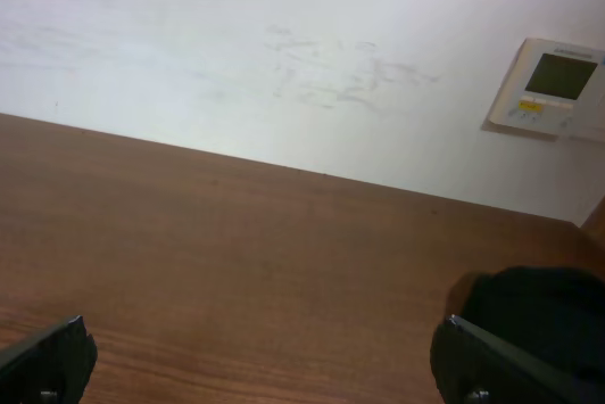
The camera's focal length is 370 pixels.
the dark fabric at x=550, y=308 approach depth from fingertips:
193 mm.
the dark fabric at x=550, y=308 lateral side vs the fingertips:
Right.
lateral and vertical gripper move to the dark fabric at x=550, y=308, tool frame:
Right by 265 mm and down by 158 mm.
